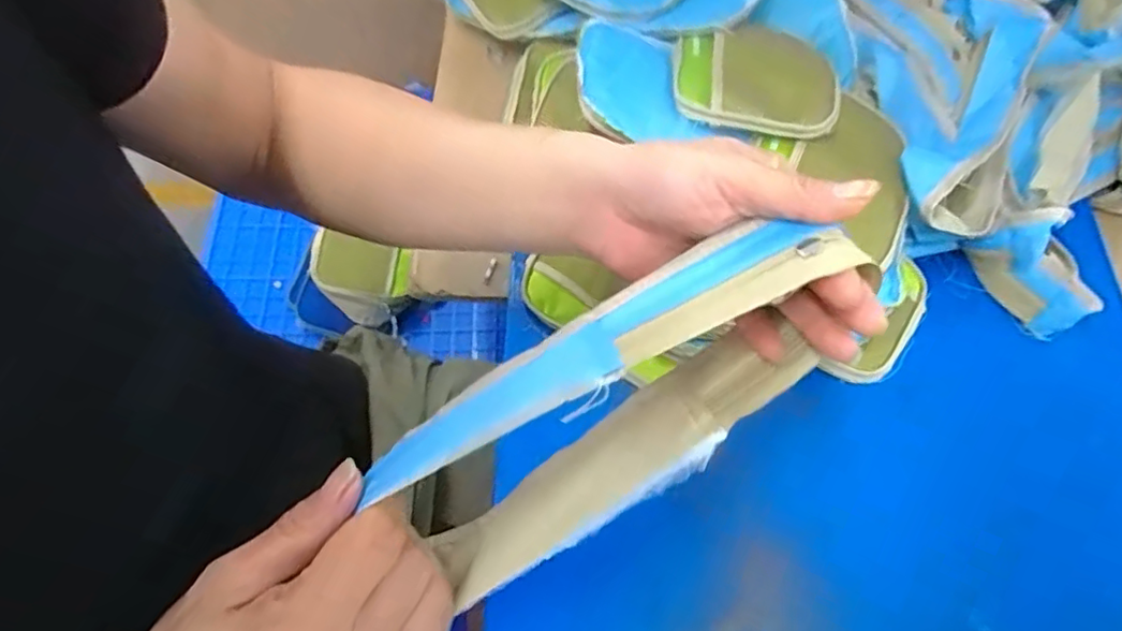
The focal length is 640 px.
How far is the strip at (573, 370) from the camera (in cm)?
30.5
